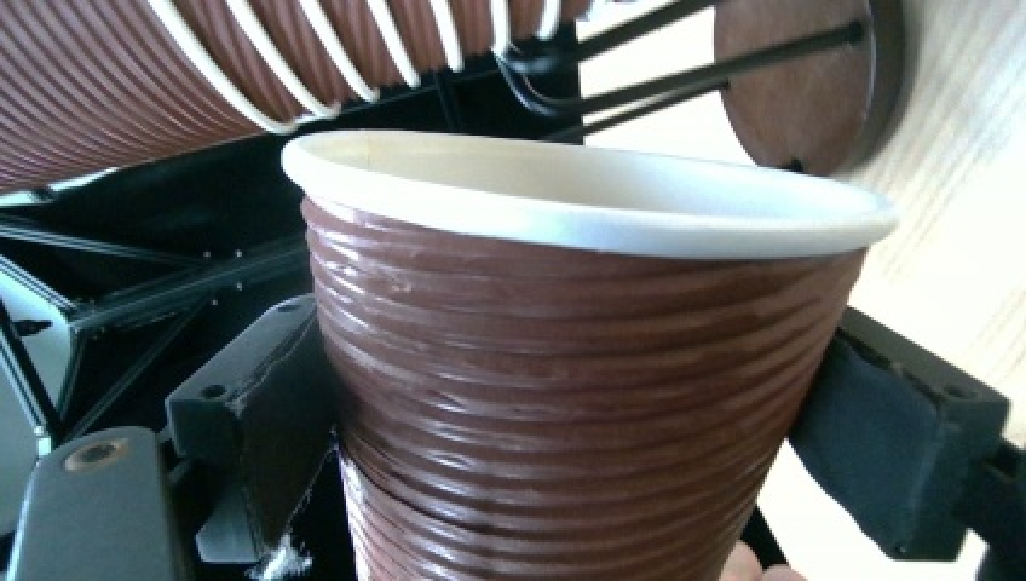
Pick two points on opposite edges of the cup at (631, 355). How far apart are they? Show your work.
True size ≈ 6.2 cm
Edges: (330, 355), (821, 355)
Size in the image = 821 − 330 = 491 px
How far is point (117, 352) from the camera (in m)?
1.488
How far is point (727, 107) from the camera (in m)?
0.272
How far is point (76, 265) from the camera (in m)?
1.374
